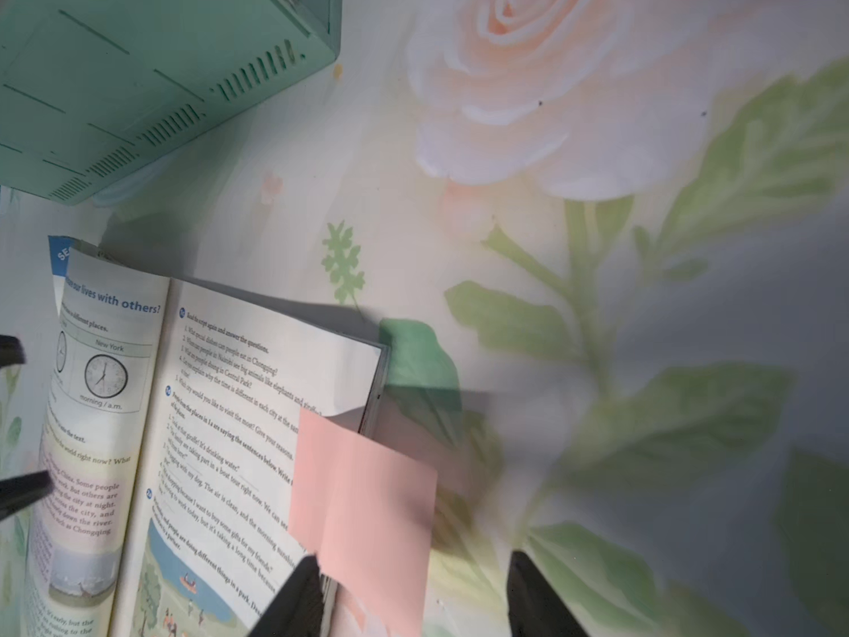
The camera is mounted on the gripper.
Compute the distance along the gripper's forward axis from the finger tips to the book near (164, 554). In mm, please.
81 mm
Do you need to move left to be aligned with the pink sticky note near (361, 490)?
yes
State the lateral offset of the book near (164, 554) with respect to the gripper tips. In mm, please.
134 mm left
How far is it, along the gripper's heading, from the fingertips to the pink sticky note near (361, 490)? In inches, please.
1.3 in
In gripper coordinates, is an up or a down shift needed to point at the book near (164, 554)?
down
